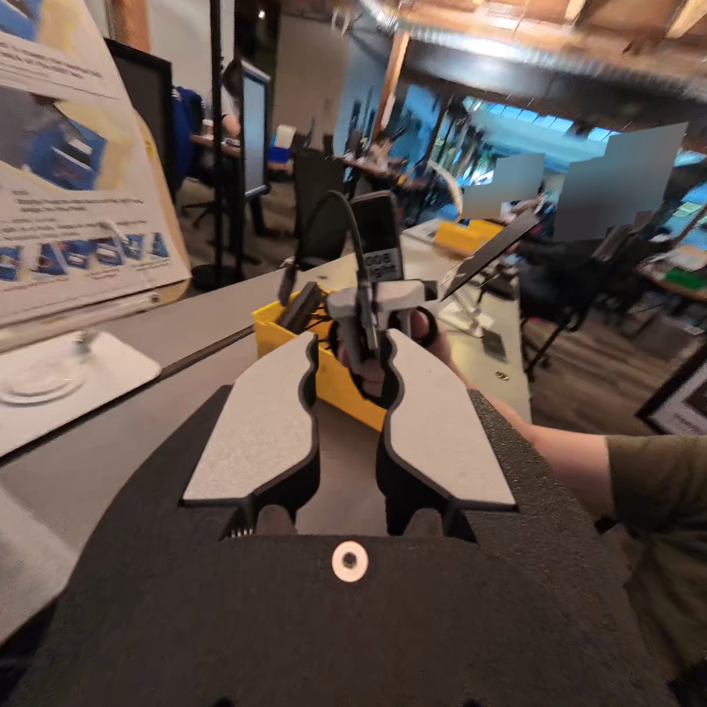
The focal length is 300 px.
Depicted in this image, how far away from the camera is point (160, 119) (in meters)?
0.73

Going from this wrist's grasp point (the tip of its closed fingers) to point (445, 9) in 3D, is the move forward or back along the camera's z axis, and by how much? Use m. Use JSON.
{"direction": "forward", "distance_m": 4.278}

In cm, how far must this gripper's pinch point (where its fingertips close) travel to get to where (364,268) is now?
4.3

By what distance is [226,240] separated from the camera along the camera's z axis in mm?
2930

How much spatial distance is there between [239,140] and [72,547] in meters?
0.92

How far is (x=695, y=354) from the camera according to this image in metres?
0.64

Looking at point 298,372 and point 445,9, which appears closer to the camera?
point 298,372

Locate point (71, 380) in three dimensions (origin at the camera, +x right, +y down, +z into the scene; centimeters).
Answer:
(-37.7, 3.6, 39.7)

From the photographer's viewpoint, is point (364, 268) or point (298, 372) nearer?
point (298, 372)

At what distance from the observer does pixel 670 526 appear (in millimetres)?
342

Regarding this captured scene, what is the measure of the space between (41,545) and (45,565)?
0.065ft

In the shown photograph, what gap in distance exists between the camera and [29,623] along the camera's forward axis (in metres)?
0.18

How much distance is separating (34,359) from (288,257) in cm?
270.4

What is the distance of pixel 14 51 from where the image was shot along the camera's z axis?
0.26 m

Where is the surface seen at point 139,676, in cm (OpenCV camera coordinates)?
(-2.7, 4.1, 3.8)

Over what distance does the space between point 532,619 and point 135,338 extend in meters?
0.61

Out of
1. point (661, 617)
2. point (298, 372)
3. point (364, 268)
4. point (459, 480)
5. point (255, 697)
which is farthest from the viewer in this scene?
point (661, 617)

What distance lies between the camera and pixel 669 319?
324.0cm

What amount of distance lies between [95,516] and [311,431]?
0.35 meters

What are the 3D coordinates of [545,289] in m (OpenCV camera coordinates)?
(1.236, -0.414, 1.909)

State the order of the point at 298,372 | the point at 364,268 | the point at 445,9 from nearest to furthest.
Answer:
the point at 298,372
the point at 364,268
the point at 445,9

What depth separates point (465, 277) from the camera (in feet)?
2.58

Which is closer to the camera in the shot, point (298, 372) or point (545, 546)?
point (545, 546)

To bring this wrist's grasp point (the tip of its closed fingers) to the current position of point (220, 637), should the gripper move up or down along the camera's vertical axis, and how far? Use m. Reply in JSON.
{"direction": "down", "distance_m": 0.048}

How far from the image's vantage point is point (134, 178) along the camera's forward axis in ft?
1.15

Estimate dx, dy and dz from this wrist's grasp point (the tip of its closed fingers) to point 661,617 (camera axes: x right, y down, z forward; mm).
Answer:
(319, 281, 163)

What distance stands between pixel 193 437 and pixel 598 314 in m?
5.40
